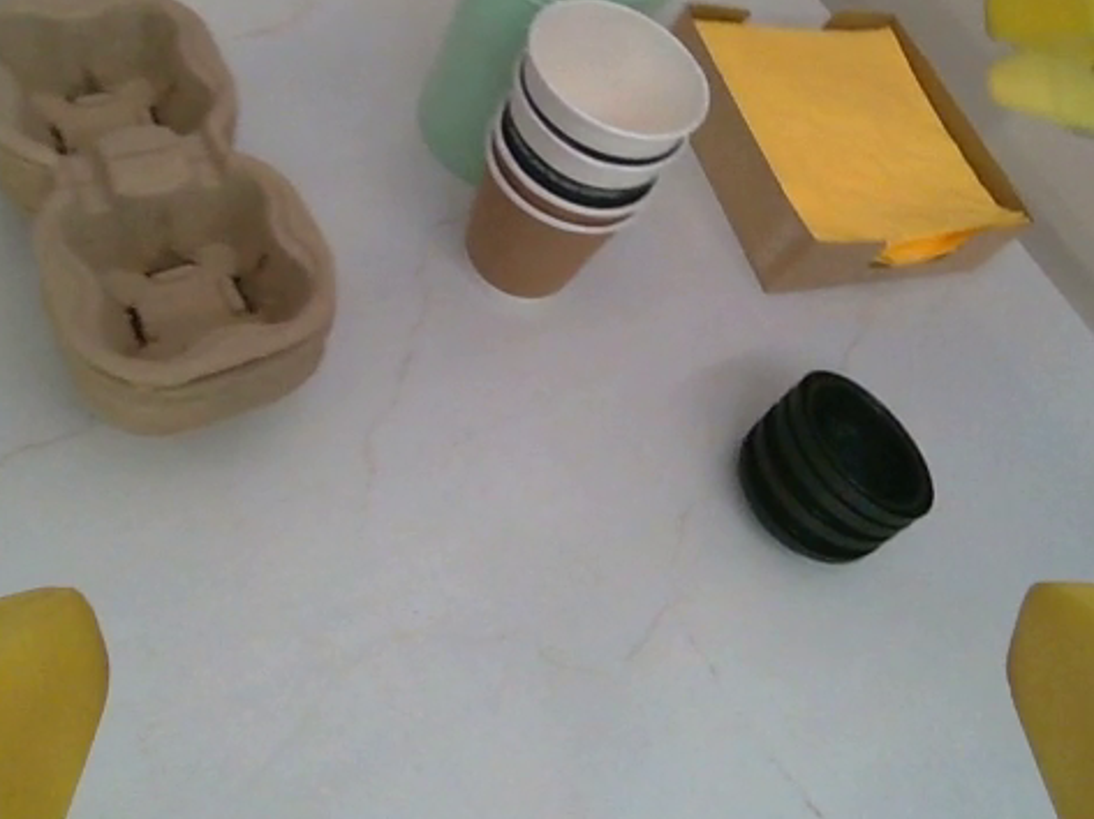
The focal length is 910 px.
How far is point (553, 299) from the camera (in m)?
0.525
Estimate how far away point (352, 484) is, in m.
0.425
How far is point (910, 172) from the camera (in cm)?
64.4
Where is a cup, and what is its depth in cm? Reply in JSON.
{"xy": [614, 82], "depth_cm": 43.4}
